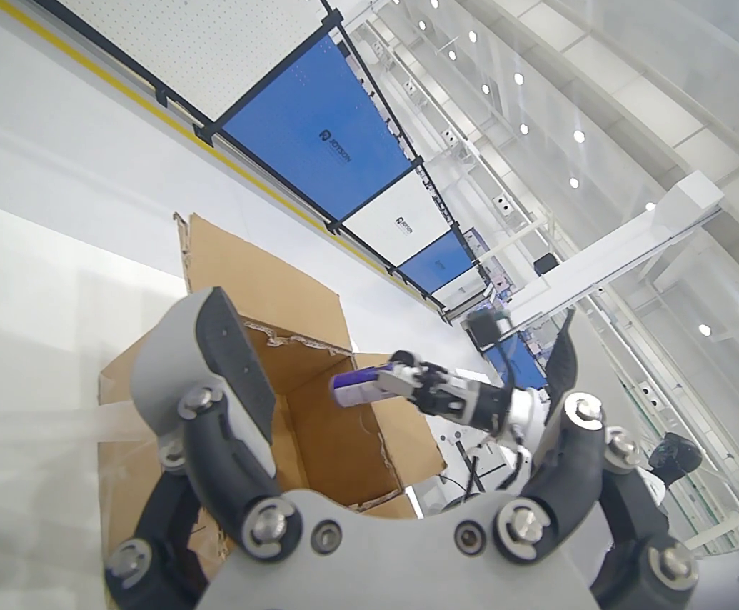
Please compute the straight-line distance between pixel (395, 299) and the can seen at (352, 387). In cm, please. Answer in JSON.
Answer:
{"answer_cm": 363}
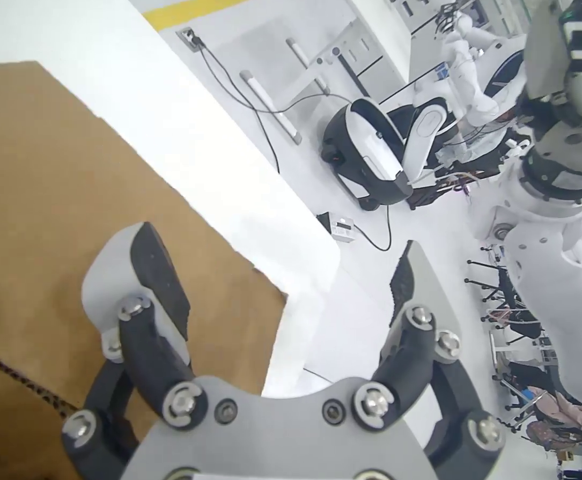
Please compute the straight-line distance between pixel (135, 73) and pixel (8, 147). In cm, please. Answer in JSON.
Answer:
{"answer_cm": 17}
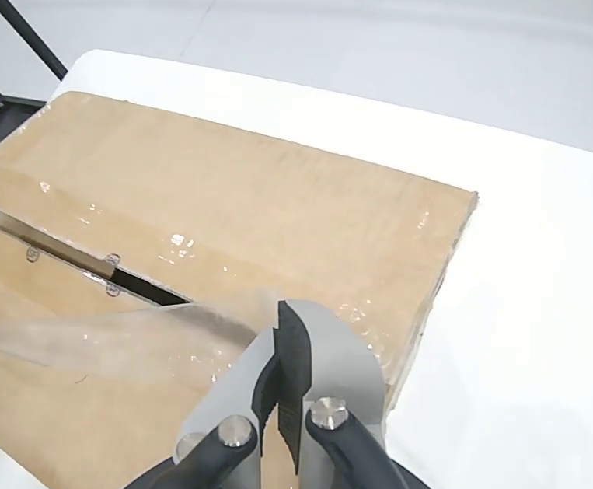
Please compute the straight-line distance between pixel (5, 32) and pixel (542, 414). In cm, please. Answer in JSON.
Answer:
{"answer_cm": 231}
